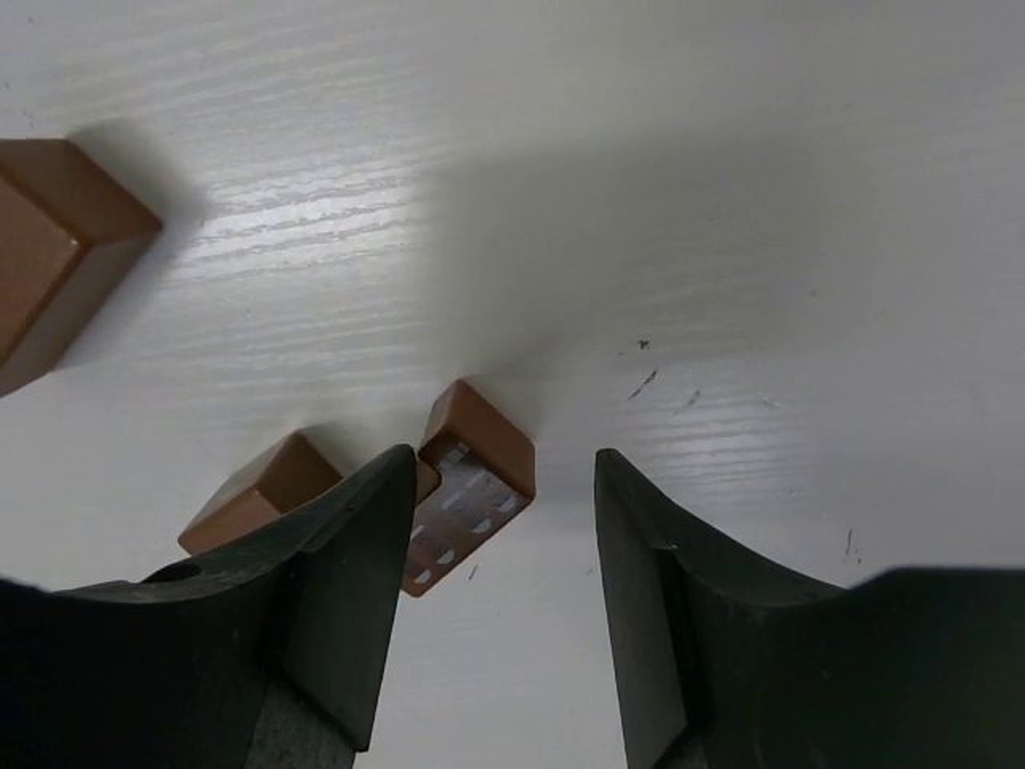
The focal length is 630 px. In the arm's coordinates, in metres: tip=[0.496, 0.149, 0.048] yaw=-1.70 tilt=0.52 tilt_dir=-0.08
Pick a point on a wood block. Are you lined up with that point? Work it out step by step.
Wood block: pixel (482, 457)
Where the gripper would land: (502, 459)
Offset right in the picture ~ -0.004 m
Offset up in the picture ~ 0.001 m
Picture right, in the arm's axes = (cos(yaw), sin(yaw)) = (cos(-1.70), sin(-1.70)) = (-0.129, -0.992)
Picture up, in the arm's axes = (-sin(yaw), cos(yaw)) = (0.992, -0.129)
Move = offset right * picture right + offset up * picture up = -0.004 * (-0.129, -0.992) + 0.001 * (0.992, -0.129) = (0.002, 0.004) m
Goal = tip + move = (0.496, 0.149) + (0.002, 0.004) = (0.498, 0.153) m
Length of the move = sqrt(0.002**2 + 0.004**2) = 0.004 m
Lined up (within 0.02 m)? 0.004 < 0.02, so yes
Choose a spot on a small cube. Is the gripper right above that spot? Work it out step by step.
Small cube: pixel (290, 473)
Where the gripper would land: (502, 459)
Offset right in the picture ~ -0.056 m
Offset up in the picture ~ -0.010 m
Picture right, in the arm's axes = (cos(yaw), sin(yaw)) = (cos(-1.70), sin(-1.70)) = (-0.129, -0.992)
Picture up, in the arm's axes = (-sin(yaw), cos(yaw)) = (0.992, -0.129)
Move = offset right * picture right + offset up * picture up = -0.056 * (-0.129, -0.992) + (-0.010) * (0.992, -0.129) = (-0.003, 0.057) m
Goal = tip + move = (0.496, 0.149) + (-0.003, 0.057) = (0.493, 0.206) m
Length of the move = sqrt((-0.003)**2 + 0.057**2) = 0.057 m
Lined up (within 0.02 m)? 0.057 >= 0.02, so no
